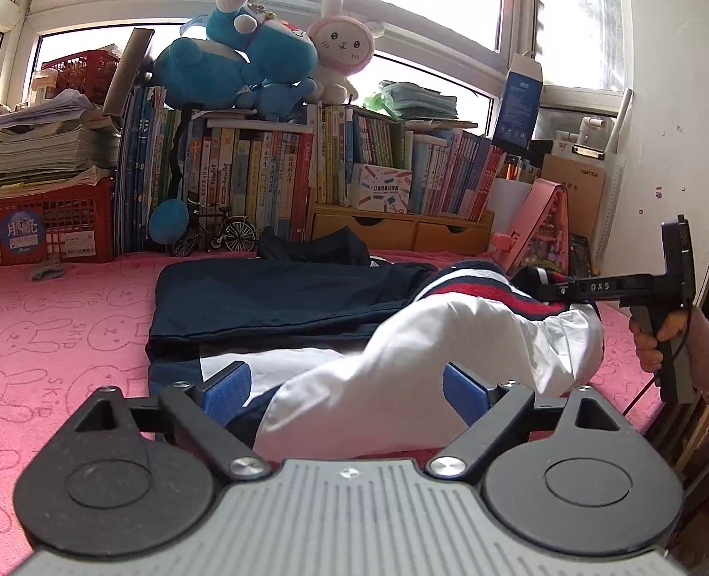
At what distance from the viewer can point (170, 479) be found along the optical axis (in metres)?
0.051

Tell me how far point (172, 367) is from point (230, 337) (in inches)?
2.40

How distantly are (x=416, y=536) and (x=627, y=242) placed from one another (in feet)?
2.929

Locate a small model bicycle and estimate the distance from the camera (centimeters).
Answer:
[217,233], 56.4 centimeters

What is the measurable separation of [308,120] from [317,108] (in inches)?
1.31

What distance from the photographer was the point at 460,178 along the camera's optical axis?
791mm

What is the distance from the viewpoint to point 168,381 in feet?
0.787

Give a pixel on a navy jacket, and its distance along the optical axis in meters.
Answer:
[277,300], 0.384 meters

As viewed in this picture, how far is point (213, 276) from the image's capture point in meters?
0.400

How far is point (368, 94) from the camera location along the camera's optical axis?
2.294 feet

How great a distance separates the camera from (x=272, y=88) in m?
0.538

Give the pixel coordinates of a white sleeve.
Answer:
(442, 354)

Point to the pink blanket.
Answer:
[53, 336]

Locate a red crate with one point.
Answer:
(48, 226)

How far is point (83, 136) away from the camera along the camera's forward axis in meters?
0.339

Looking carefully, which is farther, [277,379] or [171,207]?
[171,207]

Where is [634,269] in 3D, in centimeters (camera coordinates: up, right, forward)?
(4.1, 67.5, 61.4)

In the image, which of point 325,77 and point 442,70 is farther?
point 442,70

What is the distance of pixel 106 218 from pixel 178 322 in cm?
31.3

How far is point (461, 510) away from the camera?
1.93 inches

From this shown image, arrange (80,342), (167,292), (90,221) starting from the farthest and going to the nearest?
1. (90,221)
2. (167,292)
3. (80,342)

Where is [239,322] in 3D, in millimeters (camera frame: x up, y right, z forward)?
(-32, -105, 299)
